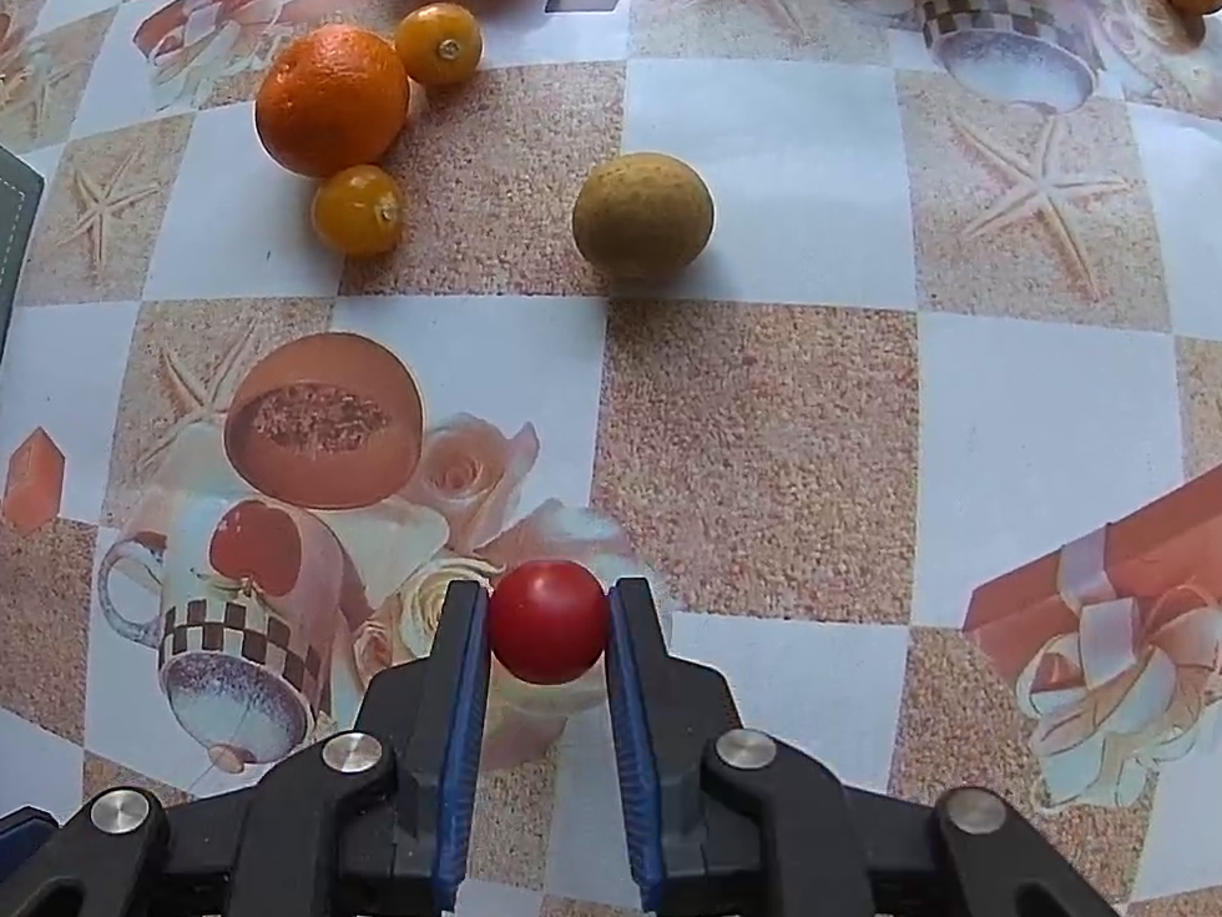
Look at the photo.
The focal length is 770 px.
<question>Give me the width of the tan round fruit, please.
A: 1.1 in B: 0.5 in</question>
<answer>A</answer>
